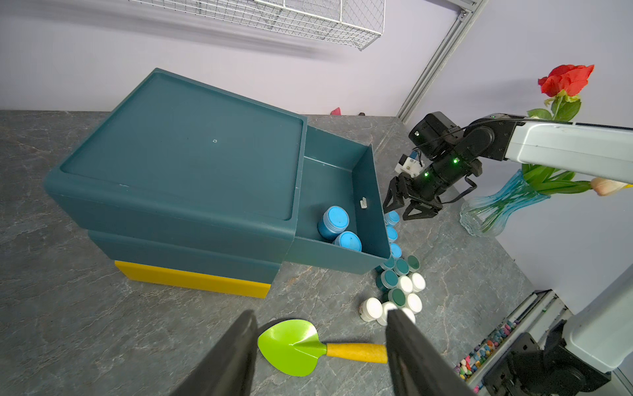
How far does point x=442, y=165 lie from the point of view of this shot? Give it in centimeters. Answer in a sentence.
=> In camera coordinates, point x=442, y=165 has a depth of 38.7 centimeters.
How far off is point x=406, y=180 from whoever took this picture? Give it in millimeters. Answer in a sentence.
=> Looking through the camera, point x=406, y=180 is about 451 millimeters away.
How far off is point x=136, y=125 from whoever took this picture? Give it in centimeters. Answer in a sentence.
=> From where the picture was taken, point x=136, y=125 is about 22.7 centimeters away.
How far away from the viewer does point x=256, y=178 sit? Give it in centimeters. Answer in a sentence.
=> Point x=256, y=178 sits 24.2 centimeters from the camera.
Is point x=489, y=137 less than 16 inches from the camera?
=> yes
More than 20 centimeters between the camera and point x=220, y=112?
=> yes
